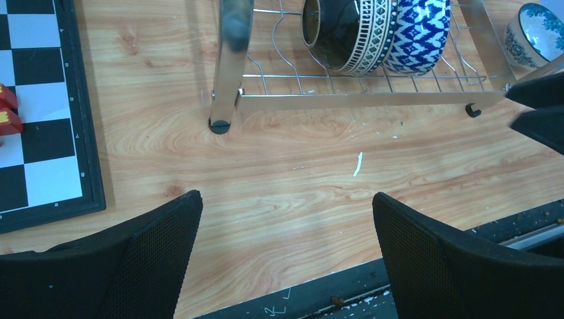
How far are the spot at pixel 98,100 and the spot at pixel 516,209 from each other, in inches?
It's about 21 in.
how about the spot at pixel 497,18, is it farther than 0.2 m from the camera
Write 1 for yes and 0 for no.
1
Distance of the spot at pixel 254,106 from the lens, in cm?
It's about 26 cm away.
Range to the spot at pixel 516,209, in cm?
The depth is 40 cm.
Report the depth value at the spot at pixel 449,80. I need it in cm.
Close to 44 cm.
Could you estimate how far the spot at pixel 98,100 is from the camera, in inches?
Maybe 11 in.
